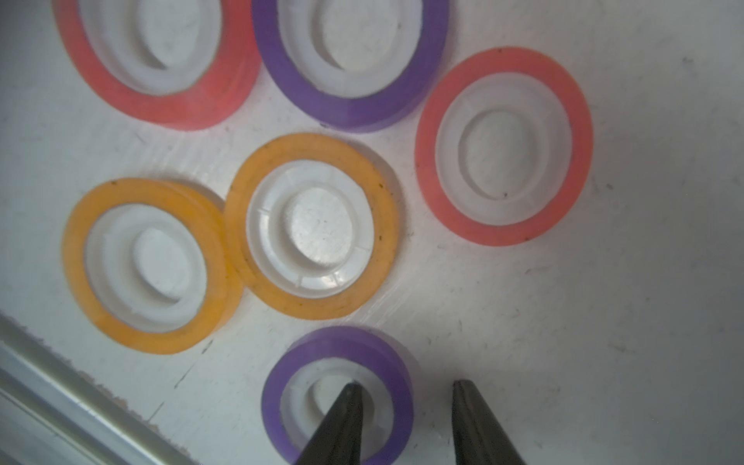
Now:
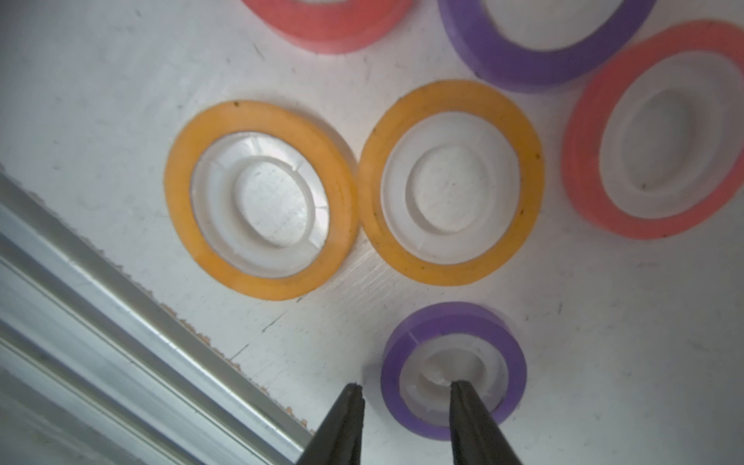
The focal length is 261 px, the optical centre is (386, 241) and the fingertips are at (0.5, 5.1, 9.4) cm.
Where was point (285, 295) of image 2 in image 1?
[180, 347]
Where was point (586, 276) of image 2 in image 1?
[476, 290]
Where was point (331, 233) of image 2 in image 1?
[209, 282]
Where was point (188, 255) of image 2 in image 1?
[89, 321]
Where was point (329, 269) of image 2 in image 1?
[215, 316]
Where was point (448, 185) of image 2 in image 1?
[320, 223]
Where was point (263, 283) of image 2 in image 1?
[159, 338]
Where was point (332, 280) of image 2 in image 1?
[228, 327]
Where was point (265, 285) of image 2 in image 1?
[161, 340]
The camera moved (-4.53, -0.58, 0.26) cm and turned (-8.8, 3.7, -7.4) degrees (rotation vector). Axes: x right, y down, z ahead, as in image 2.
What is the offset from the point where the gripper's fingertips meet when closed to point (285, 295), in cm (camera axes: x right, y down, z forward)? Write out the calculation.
Match in image 1: (180, 347)
Lens distortion: small
Corrected for the turn = (180, 347) rotated by (8.8, -3.7, 7.4) degrees = (151, 279)
Disparity in x = 151 - 285 = -134 px
Pixels from centre = 151 - 386 = -235 px
Depth = (focal length * move right - pixels from centre * move ahead) / disparity = (261 * (-4.53) - (-235) * 0.26) / (-134) = (-1182.33 - (-61.1)) / (-134) = -1121.23 / (-134) = 8.4 cm
Right of the camera = (x - centre x) * depth / focal length = (285 - 386) * 8.4 / 261 = -3.3 cm
Down from the camera = (y - centre y) * depth / focal length = (295 - 241) * 8.4 / 261 = 1.7 cm
Offset = (right, down, depth) - fingertips = (-3.3, 1.7, 8.4) - (0.5, 5.1, 9.4) = (-3.8, -3.4, -1.0) cm
Is that point where the fingertips would close? no
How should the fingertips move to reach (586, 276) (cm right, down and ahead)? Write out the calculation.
Match in image 1: (476, 290)
Lens distortion: small
Corrected for the turn = (476, 290) rotated by (8.8, -3.7, 7.4) degrees = (452, 259)
Disparity in x = 452 - 586 = -134 px
Pixels from centre = 452 - 386 = 66 px
Depth = (focal length * move right - pixels from centre * move ahead) / disparity = (261 * (-4.53) - 66 * 0.26) / (-134) = (-1182.33 - 17.16) / (-134) = -1199.49 / (-134) = 9.0 cm
Right of the camera = (x - centre x) * depth / focal length = (586 - 386) * 9.0 / 261 = 6.9 cm
Down from the camera = (y - centre y) * depth / focal length = (276 - 241) * 9.0 / 261 = 1.2 cm
Offset = (right, down, depth) - fingertips = (6.9, 1.2, 9.0) - (0.5, 5.1, 9.4) = (6.4, -3.9, -0.4) cm
Is that point where the fingertips would close? no
